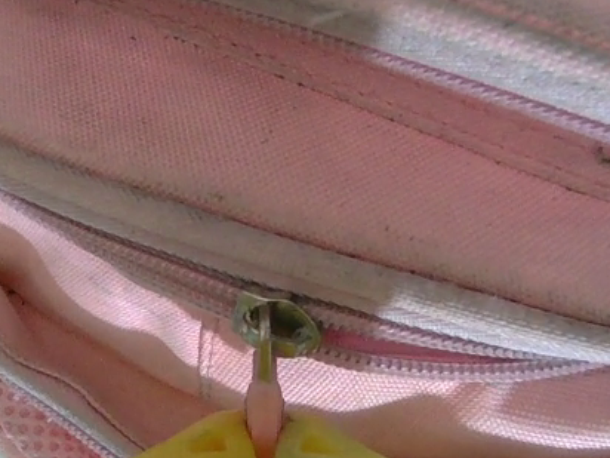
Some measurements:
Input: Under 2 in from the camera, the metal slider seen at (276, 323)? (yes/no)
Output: No.
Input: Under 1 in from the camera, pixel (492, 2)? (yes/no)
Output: No.
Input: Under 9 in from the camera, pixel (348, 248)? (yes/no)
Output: Yes.
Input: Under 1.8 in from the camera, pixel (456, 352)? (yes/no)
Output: No.
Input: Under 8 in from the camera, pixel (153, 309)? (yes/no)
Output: Yes.
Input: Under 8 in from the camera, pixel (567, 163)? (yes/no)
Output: Yes.
